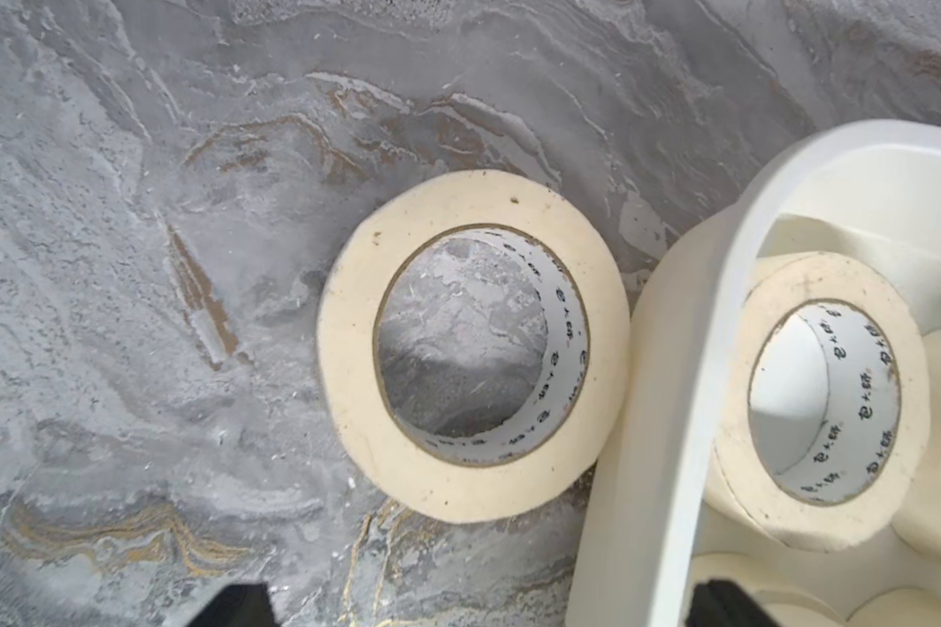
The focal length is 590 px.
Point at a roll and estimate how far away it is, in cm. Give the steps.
Position in the image: (479, 477)
Endpoints: (318, 346), (627, 346)
Apparent size = 627 - 318 = 309 px
Real size ~ 11.1 cm
Distance = focal length * real size / apparent size = 590 * 11.1 / 309 = 21.2 cm
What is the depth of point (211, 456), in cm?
21.5
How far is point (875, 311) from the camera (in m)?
0.256
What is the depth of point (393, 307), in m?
0.234
